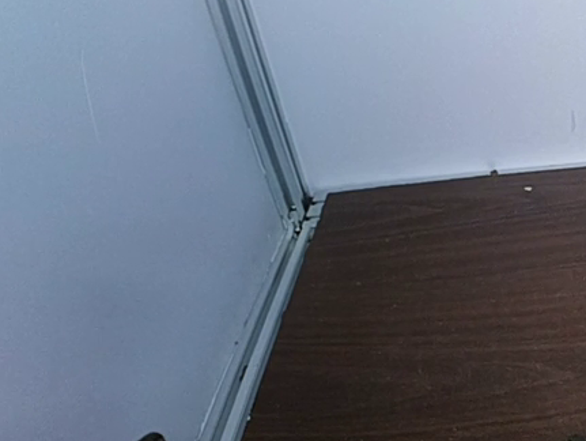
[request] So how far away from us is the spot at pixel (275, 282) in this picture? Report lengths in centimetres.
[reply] Looks like 41.0 centimetres.
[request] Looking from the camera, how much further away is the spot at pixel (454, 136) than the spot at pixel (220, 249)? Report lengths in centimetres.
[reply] Approximately 6.4 centimetres.
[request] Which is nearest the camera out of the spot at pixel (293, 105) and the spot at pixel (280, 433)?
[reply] The spot at pixel (280, 433) is the nearer one.
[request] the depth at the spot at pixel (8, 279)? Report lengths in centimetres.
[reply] I'd say 19.3 centimetres.
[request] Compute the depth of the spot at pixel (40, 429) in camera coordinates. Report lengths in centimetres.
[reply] Approximately 18.8 centimetres.
